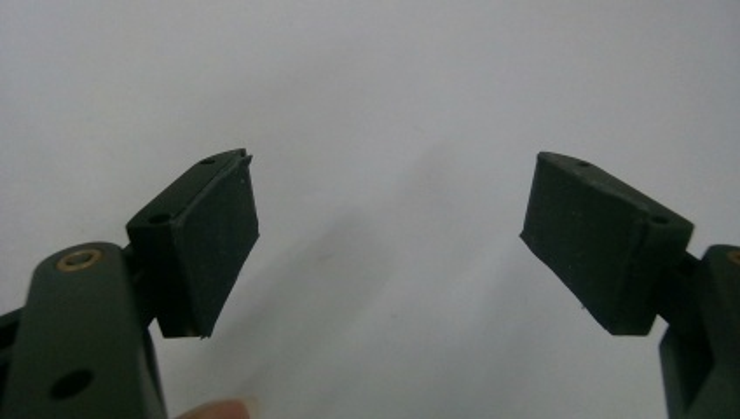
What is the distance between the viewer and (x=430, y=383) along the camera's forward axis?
4.85 inches

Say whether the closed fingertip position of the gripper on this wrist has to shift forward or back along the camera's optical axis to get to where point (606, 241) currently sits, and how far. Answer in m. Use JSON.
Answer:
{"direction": "back", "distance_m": 0.027}

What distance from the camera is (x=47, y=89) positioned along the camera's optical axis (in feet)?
0.472

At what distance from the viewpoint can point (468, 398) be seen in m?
0.123

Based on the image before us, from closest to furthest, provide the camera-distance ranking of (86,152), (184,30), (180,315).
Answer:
1. (180,315)
2. (86,152)
3. (184,30)

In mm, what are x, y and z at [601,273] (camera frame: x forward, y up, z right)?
(82, -14, 50)

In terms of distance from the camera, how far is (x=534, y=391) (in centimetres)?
12.6

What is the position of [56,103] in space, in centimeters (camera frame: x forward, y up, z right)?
(14.2, 4.0, -11.9)

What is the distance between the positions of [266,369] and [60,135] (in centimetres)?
11.4

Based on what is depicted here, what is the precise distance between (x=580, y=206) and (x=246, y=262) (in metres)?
0.102

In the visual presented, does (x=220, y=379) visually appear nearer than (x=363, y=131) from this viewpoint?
Yes

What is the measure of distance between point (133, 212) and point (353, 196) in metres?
0.077

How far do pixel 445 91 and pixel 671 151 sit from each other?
109 millimetres

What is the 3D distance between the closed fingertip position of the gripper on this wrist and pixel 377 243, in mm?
35

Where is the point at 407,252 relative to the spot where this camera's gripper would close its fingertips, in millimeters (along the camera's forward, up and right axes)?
(31, -20, 9)

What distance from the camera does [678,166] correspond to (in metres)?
0.172

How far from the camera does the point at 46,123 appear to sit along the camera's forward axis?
0.139 meters

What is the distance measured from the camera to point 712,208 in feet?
0.543

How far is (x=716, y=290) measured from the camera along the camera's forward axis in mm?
63

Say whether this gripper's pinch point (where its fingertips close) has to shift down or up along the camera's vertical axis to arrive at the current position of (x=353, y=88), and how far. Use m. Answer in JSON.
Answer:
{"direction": "up", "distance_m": 0.048}

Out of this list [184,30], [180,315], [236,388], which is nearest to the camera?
[180,315]

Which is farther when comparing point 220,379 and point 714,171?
point 714,171

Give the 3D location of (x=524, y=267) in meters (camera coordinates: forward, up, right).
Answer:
(0.143, -0.022, 0.058)

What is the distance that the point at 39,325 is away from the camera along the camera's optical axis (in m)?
0.056

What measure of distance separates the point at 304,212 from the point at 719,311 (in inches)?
4.48

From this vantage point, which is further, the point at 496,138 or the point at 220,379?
the point at 496,138

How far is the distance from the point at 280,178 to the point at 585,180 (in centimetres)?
10.1
